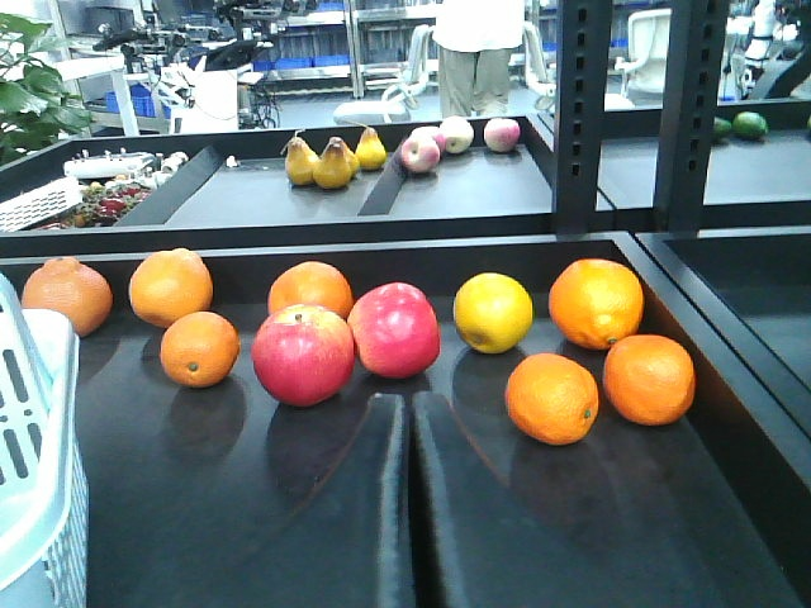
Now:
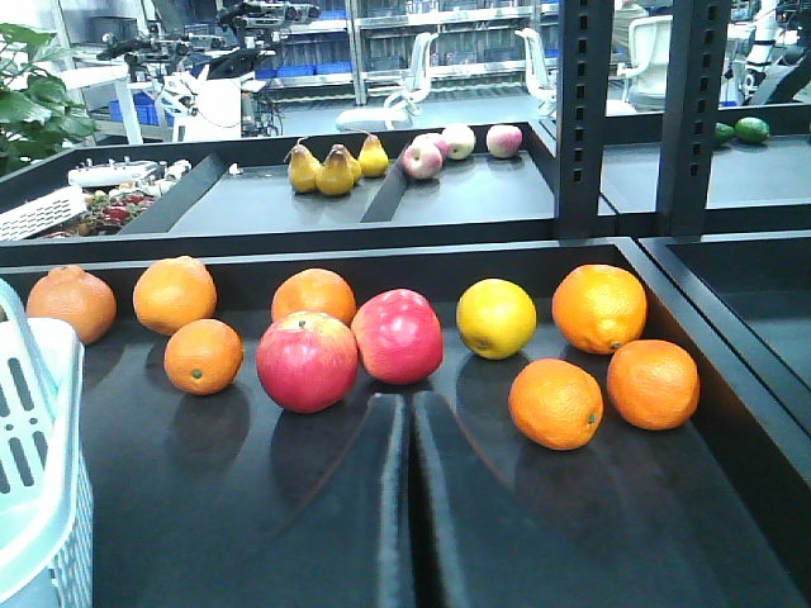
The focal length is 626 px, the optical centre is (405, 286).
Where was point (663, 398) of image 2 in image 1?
[659, 393]
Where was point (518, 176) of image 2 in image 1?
[516, 170]
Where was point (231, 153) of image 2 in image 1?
[228, 146]
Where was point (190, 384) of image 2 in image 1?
[186, 376]
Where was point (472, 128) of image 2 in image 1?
[469, 122]
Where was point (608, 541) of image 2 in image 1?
[603, 535]
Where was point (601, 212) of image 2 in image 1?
[599, 206]
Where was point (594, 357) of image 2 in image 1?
[591, 352]
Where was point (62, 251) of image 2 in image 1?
[58, 242]
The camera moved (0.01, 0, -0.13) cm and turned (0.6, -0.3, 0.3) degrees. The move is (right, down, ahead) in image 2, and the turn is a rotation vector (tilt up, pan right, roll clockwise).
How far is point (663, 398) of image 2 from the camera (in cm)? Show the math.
Match in image 1: (659, 393)
Lens distortion: small
Without the rotation = (659, 393) rotated by (-0.6, 0.3, -0.3) degrees = (664, 399)
Parallax in x = 664 - 663 = 1 px, too small to triangulate
Depth by eye ~ 51.5 cm
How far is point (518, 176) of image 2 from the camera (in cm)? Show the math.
Match in image 1: (516, 170)
Lens distortion: small
Without the rotation = (516, 170) rotated by (-0.6, 0.3, -0.3) degrees = (519, 176)
Parallax in x = 519 - 518 = 1 px, too small to triangulate
Depth by eye ~ 133.9 cm
